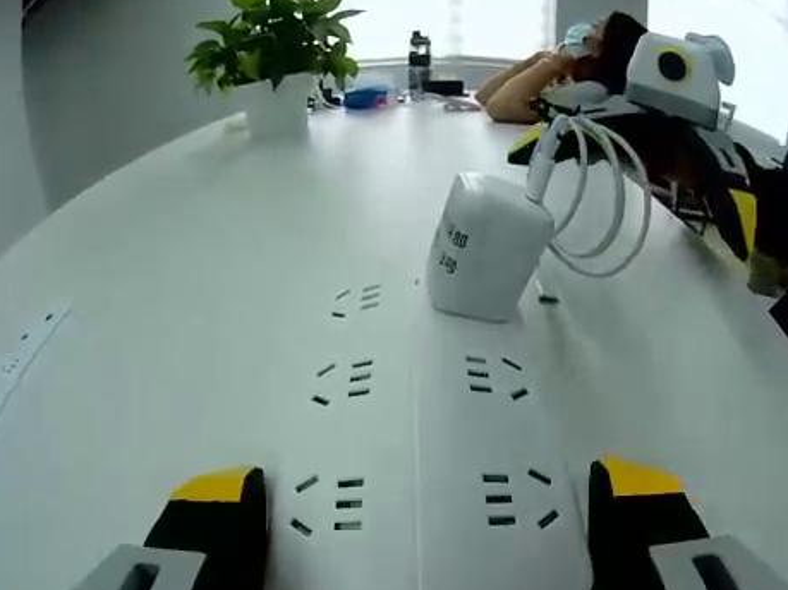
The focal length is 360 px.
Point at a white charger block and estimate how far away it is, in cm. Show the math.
Location: (493, 235)
Edges: (465, 315), (511, 184)
Size in pixels = √((511 - 465)² + (315 - 184)²) = 139 px
True size ≈ 5.5 cm
Depth = focal length × true size / size in pixels = 360 × 5.5 / 139 = 14.2 cm
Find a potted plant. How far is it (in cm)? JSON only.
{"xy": [284, 42], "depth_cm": 52.3}
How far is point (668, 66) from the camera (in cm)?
17.0
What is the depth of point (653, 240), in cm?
26.7
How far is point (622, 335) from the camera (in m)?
0.176
